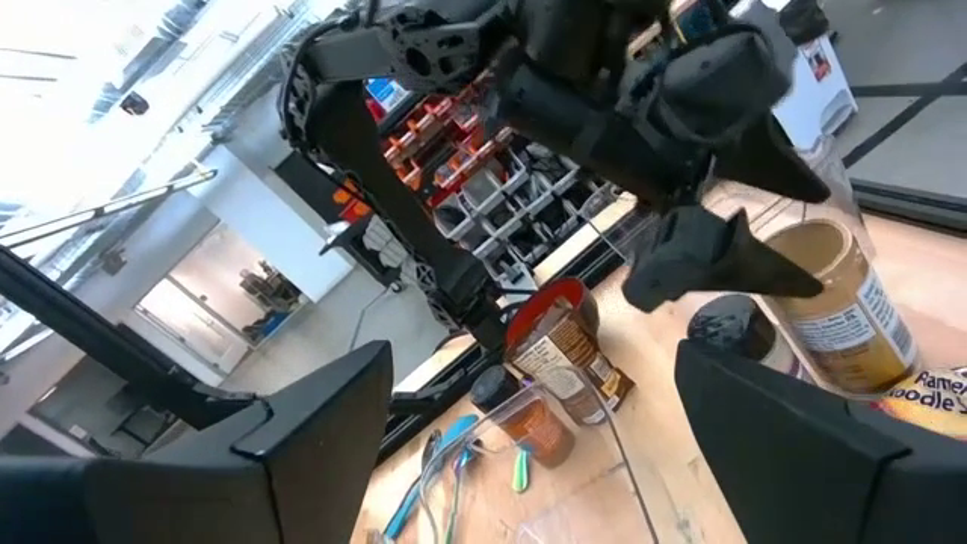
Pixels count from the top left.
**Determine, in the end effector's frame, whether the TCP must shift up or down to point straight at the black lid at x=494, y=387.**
down

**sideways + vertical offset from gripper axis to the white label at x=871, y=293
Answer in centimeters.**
right by 20.6 cm, down by 5.0 cm

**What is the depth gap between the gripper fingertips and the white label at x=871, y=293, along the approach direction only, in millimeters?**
approx. 155 mm

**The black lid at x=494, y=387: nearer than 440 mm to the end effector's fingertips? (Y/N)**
Y

